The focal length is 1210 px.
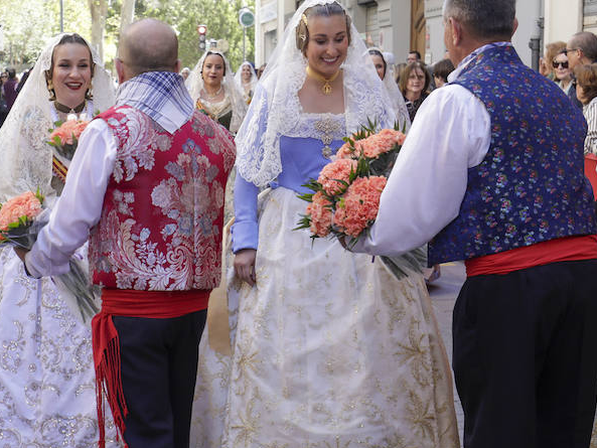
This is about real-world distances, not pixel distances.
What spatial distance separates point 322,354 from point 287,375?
16 cm

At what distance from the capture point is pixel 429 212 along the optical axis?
12.2 feet

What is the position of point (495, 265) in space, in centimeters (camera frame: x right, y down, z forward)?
(59, 12, 377)

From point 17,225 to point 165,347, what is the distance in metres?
0.61

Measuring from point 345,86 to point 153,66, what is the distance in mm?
1497

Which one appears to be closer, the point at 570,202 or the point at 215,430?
the point at 570,202

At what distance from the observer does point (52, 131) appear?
5258mm

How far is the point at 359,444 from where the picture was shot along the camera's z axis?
4667 millimetres

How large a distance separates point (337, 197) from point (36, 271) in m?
0.99

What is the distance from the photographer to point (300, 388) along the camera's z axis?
186 inches

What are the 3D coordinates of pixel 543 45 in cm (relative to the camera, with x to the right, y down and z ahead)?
(304, -224, 1564)

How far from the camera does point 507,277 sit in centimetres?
376

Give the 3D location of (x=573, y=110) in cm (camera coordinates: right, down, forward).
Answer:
(85, -35, 390)

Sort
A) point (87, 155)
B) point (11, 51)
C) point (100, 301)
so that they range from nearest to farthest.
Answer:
1. point (87, 155)
2. point (100, 301)
3. point (11, 51)

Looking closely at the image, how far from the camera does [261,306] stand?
4852 mm

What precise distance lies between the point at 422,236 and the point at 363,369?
1094 millimetres

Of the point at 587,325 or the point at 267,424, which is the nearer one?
the point at 587,325

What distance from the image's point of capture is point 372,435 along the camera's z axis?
468 centimetres

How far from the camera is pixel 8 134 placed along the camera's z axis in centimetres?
546

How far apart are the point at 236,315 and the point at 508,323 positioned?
1494 millimetres

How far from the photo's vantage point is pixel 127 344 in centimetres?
375

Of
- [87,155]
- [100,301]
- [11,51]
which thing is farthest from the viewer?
[11,51]
